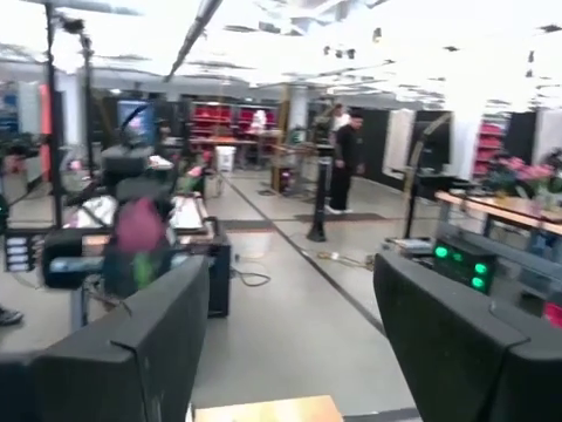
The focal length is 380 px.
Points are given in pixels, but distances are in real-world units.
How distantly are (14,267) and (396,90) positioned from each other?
5.132 m

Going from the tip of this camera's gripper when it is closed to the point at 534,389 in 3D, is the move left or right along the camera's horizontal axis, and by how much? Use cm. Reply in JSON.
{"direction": "right", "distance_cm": 3.4}

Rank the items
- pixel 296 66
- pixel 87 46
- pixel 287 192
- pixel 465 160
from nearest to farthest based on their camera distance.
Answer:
pixel 87 46 → pixel 465 160 → pixel 296 66 → pixel 287 192

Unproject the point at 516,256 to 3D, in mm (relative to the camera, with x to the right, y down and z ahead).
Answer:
(1811, 347, 3083)

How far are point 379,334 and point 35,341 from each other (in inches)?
88.03

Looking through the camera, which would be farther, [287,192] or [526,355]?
[287,192]

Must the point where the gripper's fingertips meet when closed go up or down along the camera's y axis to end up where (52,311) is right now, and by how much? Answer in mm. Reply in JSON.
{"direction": "down", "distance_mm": 672}

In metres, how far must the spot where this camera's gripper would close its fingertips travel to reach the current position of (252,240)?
4.368

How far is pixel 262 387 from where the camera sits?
2.083 metres

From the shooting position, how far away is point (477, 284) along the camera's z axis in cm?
321.4

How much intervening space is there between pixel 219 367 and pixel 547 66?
4.540m

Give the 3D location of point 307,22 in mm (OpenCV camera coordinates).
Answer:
(342, -2502, 5070)

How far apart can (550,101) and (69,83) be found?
5265 millimetres

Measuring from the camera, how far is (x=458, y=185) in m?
3.897

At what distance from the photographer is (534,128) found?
14.183ft

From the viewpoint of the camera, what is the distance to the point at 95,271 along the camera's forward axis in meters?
0.388

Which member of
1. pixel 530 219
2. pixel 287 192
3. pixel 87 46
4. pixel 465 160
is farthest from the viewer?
pixel 287 192

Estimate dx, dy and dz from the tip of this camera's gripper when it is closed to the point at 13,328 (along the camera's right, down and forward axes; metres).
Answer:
(-1.680, 0.722, 2.135)

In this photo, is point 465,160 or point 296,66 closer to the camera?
point 465,160

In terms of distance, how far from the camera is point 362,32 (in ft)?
17.154

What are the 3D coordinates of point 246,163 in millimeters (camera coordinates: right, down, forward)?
(-525, -709, 5654)

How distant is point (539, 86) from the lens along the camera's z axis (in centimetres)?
444.6

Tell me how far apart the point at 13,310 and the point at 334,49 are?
4.794 m

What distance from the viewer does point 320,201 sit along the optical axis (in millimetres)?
4607

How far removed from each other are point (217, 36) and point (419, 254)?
12.024ft

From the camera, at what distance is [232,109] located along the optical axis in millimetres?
5385

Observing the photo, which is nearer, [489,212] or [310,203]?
[489,212]
